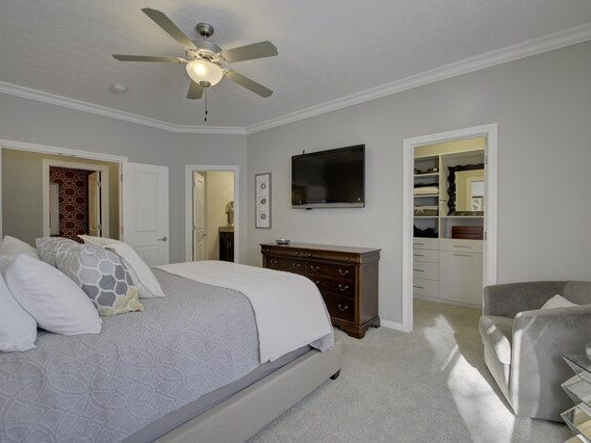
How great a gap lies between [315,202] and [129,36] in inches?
95.4

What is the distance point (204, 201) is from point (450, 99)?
4.19 metres

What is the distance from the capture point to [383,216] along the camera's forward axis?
335 cm

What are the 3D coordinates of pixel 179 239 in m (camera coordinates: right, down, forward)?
(-1.77, 0.28, 4.71)

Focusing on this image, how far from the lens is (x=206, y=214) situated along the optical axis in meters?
5.96

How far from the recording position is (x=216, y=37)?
2.38m

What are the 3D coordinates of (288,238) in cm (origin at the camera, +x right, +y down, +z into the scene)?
(-9, 24, 429)

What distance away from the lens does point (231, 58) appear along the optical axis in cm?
206

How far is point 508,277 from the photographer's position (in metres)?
2.58

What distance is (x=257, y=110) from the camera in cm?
400

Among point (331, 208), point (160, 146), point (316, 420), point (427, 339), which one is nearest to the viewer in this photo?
point (316, 420)

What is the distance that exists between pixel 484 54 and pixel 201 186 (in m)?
4.29

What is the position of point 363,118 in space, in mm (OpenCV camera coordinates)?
(788, -1194, 3494)

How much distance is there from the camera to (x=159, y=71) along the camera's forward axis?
9.67 ft

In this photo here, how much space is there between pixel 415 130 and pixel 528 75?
0.97 m

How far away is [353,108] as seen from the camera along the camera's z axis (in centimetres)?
358

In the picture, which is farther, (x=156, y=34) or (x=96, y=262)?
(x=156, y=34)

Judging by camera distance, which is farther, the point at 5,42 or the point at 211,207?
the point at 211,207

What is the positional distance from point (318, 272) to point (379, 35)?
227cm

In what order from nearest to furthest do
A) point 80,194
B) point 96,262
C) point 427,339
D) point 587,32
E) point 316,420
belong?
point 96,262
point 316,420
point 587,32
point 427,339
point 80,194

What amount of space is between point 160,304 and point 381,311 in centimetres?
250

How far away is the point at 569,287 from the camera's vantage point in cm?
214

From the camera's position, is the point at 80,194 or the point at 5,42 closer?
the point at 5,42
